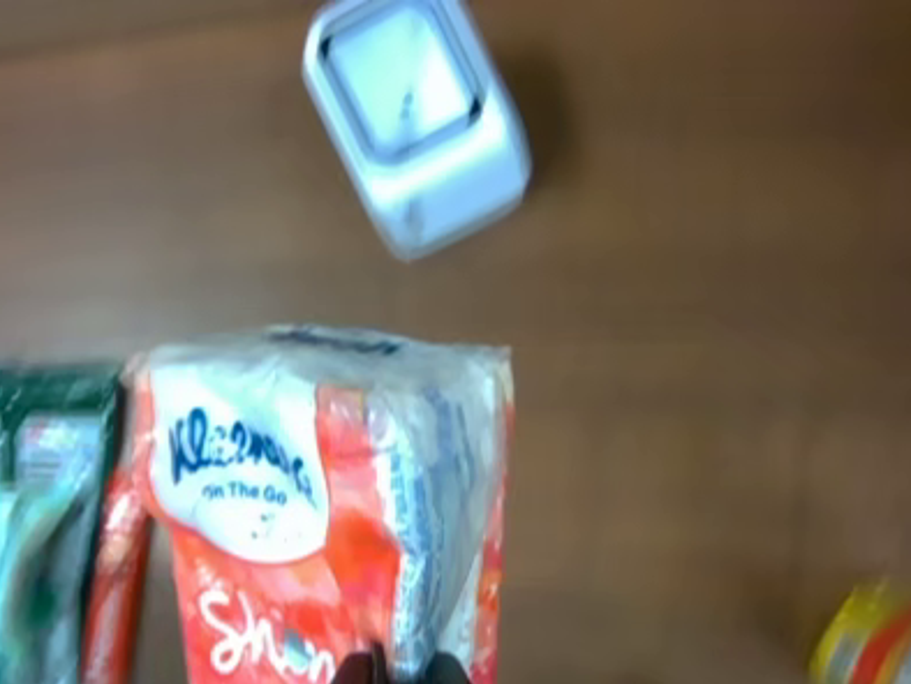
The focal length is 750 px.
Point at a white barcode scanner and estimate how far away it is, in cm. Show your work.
Position in the image: (405, 91)
Edges: (339, 149), (494, 71)
Span in pixels = √((494 - 339)² + (149 - 71)²) = 174 px
Actual span ≈ 9.4 cm
Depth = focal length × actual span / span in pixels = 750 × 9.4 / 174 = 40.5 cm
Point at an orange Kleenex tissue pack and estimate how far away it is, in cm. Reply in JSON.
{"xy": [320, 435], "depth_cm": 9.1}
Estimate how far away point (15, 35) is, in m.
0.569
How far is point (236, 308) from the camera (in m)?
0.495
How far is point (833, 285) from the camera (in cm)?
40.8
